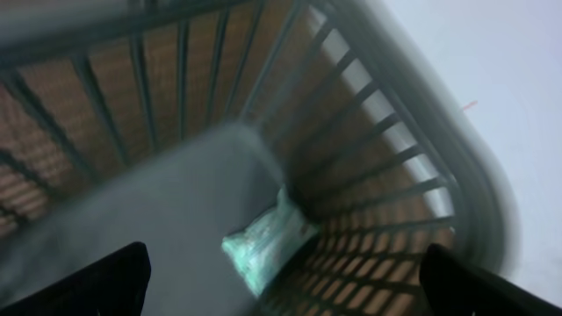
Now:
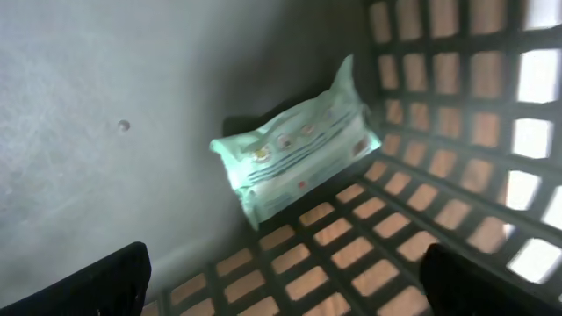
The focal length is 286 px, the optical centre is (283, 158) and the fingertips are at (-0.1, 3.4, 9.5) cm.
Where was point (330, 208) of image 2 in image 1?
[306, 273]
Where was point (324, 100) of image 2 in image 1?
[275, 208]
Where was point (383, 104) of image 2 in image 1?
[311, 205]
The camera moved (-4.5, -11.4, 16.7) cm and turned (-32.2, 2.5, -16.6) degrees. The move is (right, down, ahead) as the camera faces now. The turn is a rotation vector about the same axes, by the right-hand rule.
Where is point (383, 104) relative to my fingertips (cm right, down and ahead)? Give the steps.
Same point in image 1: (311, 205)
Lens distortion: small
With the camera's turn undone = (311, 205) rotated by (32.2, -2.5, 16.6) degrees = (309, 45)
Parallax in x = 309 − 383 = -74 px
Pixels from centre = 309 − 283 = 26 px
Depth = (focal length × move right − pixels from centre × move ahead) ÷ parallax = (286 × (-4.5) − 26 × 16.7) ÷ (-74) = (-1287 − 434.2) ÷ (-74) = -1721.2 ÷ (-74) = 23.3 cm
Right of the camera = (x − centre x) × depth ÷ focal length = (383 − 283) × 23.3 ÷ 286 = 8.1 cm
Down from the camera = (y − centre y) × depth ÷ focal length = (104 − 158) × 23.3 ÷ 286 = -4.4 cm
Offset = (right, down, depth) − fingertips = (8.1, -4.4, 23.3) − (-0.1, 3.4, 9.5) = (8.2, -7.8, 13.8) cm
Is that point where the fingertips would close? no
